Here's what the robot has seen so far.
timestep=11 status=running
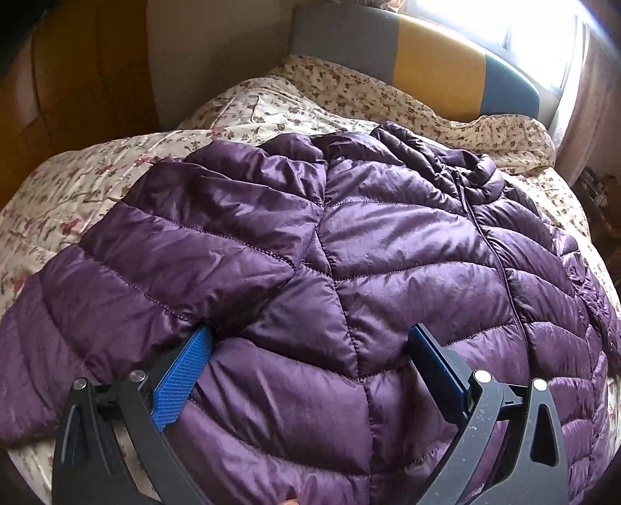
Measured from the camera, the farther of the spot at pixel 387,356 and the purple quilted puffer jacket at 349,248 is the purple quilted puffer jacket at 349,248.
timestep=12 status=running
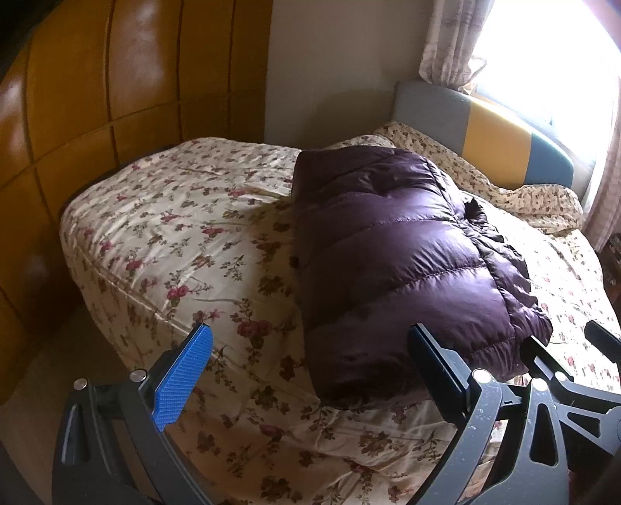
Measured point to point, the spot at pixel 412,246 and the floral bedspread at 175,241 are 29.4 centimeters apart.
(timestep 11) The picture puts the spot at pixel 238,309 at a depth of 10.4 centimeters.
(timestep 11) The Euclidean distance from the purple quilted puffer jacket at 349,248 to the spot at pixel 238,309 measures 6.9 centimeters.
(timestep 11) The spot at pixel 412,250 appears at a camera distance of 14.5 centimeters.
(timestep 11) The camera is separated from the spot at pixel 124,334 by 8.1 centimeters.
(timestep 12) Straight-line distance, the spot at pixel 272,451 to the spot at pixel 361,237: 21.3 centimeters.
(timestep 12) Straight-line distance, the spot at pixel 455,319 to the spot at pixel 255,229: 27.8 centimeters.
